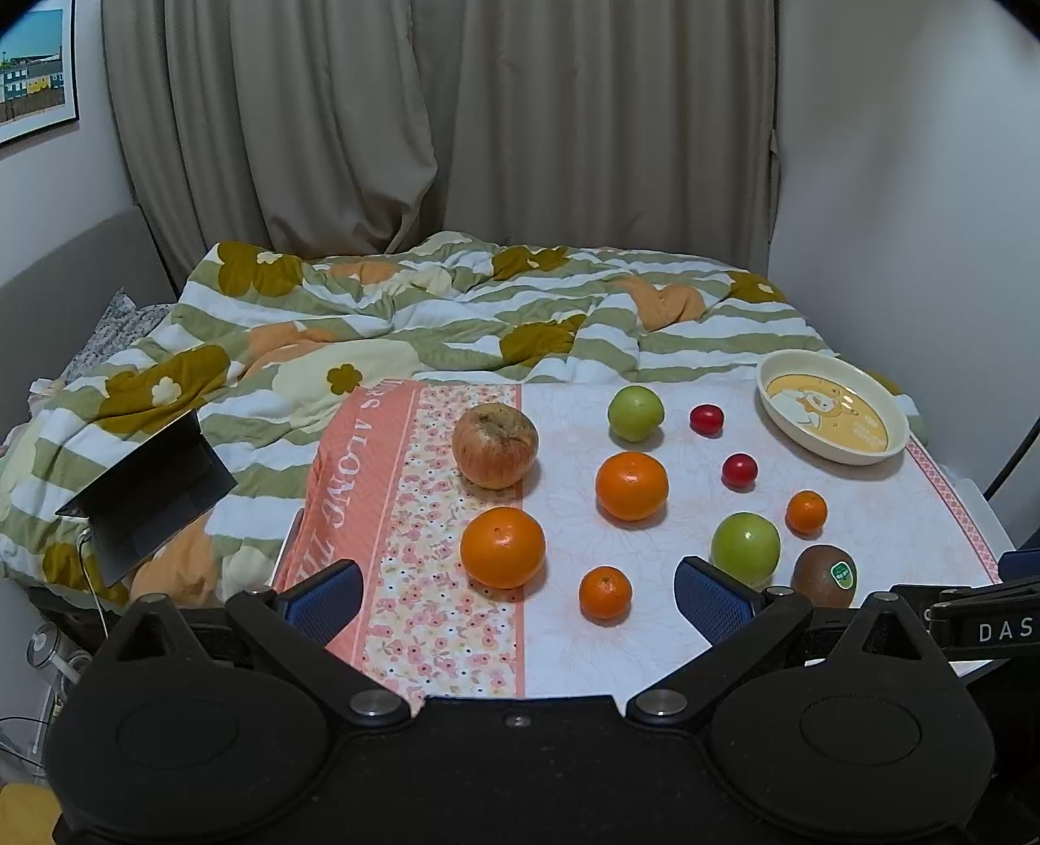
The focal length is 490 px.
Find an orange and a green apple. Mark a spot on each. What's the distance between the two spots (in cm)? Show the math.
Orange: pixel (504, 541), depth ≈ 32.2 cm
Green apple: pixel (637, 412), depth ≈ 43.5 cm
Offset in the image plane ≈ 15.2 cm
Depth offset = 43.5 − 32.2 = 11.3 cm
Straight-line distance = √(offset in the image plane² + depth offset²) = √(15.2² + 11.3²) = 18.9 cm
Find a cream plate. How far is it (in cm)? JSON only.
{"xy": [821, 400], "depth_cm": 50.6}
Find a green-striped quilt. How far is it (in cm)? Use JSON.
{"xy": [265, 341], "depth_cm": 92.5}
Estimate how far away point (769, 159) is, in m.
1.183
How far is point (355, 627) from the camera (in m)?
0.318
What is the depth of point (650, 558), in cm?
36.0
